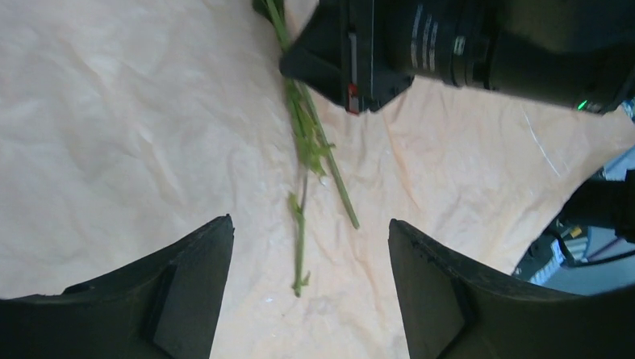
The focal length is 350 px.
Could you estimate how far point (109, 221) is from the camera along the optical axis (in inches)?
8.87

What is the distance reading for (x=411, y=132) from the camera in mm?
344

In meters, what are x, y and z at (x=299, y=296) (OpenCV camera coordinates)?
(-0.015, 0.101, 0.299)

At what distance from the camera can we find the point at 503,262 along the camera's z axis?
1.296 feet

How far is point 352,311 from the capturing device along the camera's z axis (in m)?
0.321

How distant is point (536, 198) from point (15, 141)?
0.478 meters

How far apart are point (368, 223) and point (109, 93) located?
23.1cm

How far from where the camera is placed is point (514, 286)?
2.96 inches

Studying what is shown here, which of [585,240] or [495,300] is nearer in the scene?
[495,300]

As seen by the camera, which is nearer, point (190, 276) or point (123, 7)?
point (190, 276)

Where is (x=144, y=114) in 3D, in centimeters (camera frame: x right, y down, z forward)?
(-11.7, -4.4, 23.3)

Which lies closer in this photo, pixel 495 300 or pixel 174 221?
pixel 495 300

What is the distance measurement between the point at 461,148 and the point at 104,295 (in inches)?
14.51

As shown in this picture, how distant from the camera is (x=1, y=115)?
191mm

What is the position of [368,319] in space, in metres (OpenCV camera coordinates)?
(0.048, 0.133, 0.329)

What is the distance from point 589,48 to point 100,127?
0.250m

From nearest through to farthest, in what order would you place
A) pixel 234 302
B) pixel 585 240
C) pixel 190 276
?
pixel 190 276 → pixel 234 302 → pixel 585 240

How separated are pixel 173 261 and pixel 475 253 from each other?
0.364 meters

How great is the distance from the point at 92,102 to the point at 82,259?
0.100 m

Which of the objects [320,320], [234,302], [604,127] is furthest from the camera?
[604,127]

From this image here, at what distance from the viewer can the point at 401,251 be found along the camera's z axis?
5.07 inches

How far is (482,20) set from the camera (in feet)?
0.497

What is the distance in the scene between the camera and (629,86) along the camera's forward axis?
131 mm
